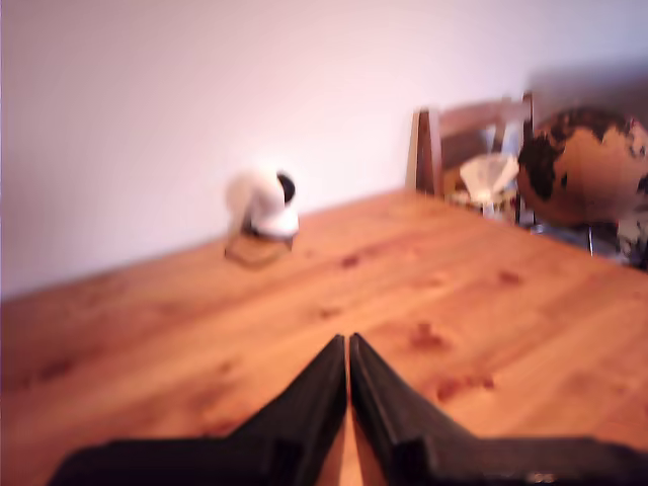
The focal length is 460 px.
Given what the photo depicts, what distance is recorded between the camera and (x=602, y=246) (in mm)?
955

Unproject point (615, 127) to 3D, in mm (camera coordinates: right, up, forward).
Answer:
(547, 245, 901)

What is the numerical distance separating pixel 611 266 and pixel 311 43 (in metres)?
0.605

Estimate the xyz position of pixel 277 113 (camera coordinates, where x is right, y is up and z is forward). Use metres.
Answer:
(-0.102, 0.247, 0.818)

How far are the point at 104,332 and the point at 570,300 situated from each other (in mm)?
609

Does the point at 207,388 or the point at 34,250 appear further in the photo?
the point at 34,250

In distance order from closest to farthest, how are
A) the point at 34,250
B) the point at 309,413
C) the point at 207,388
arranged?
the point at 309,413, the point at 207,388, the point at 34,250

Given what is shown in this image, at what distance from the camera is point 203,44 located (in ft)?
2.312

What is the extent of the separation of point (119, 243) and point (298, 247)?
0.289 m

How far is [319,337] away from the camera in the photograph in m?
0.562

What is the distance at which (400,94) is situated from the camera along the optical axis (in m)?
0.956

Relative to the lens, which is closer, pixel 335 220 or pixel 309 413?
pixel 309 413

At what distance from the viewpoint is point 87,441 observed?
436mm

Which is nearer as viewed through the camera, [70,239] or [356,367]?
[356,367]

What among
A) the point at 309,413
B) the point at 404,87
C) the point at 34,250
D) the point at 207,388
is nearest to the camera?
the point at 309,413

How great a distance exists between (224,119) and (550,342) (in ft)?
1.945

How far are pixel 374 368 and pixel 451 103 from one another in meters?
1.044

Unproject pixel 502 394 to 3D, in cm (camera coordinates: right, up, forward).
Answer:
(17.0, -14.4, 46.7)

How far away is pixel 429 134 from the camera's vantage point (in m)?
1.011

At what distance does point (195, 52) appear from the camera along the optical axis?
0.703 meters

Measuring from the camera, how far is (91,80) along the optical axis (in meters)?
0.643

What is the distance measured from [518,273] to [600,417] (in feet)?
0.893

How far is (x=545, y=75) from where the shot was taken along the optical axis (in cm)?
119.9
